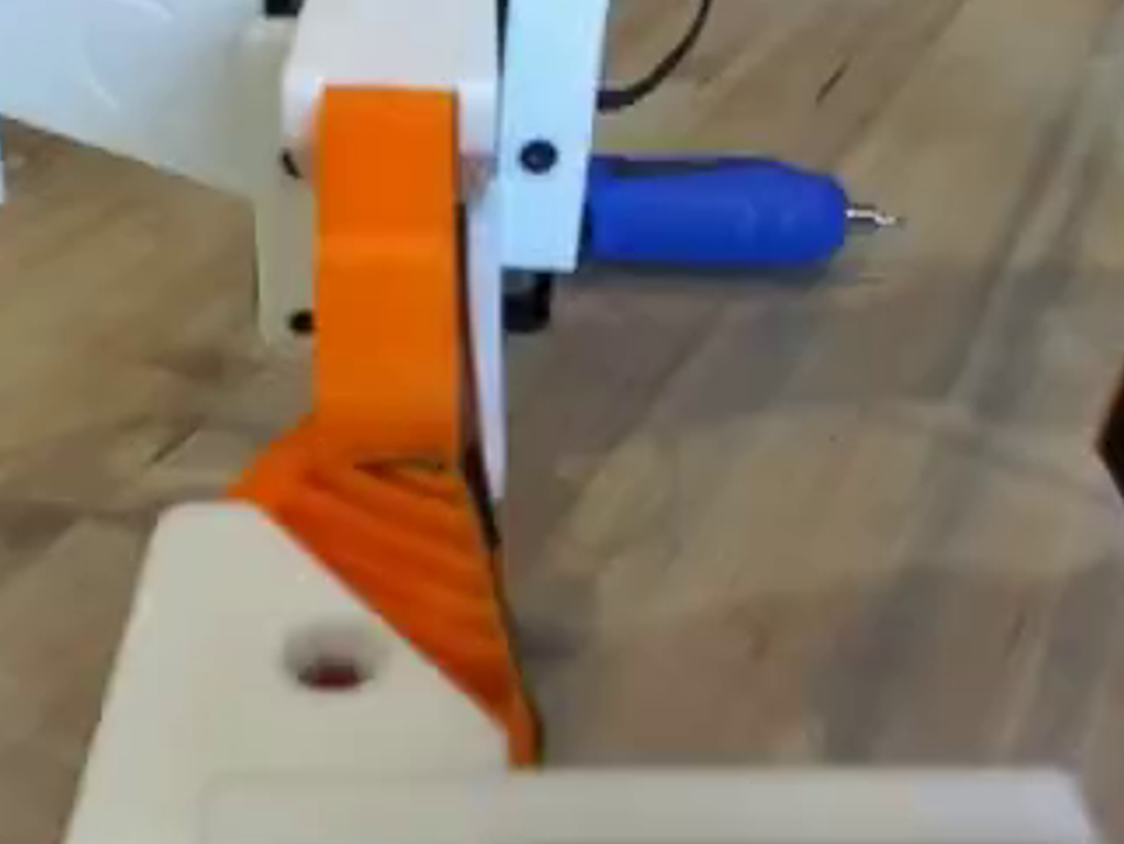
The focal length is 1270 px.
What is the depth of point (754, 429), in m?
0.446
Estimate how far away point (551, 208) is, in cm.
25.6
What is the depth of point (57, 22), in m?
0.277
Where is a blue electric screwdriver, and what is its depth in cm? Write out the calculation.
Location: (681, 211)
Edge pixels: (737, 159), (737, 267)
Span in pixels = 267 - 159 = 108 px
True span ≈ 4.3 cm
Depth = focal length · true span / span in pixels = 1270 · 4.3 / 108 = 50.6 cm
